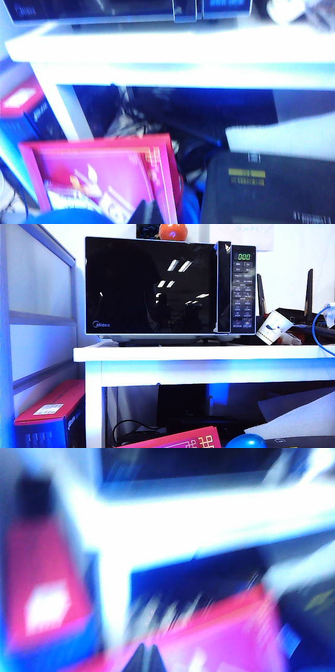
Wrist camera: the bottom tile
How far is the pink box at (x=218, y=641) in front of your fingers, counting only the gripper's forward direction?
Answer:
About 11 in
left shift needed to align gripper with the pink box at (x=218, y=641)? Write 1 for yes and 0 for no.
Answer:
0
